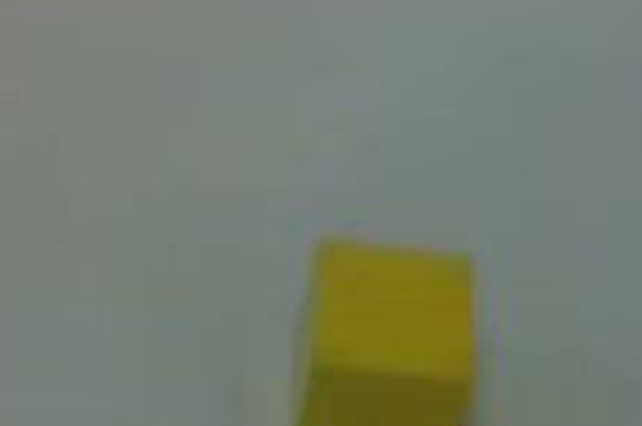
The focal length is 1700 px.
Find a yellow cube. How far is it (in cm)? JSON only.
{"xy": [388, 351], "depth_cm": 40.8}
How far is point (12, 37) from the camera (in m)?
0.51
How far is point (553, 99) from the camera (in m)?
0.54
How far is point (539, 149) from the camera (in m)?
0.52
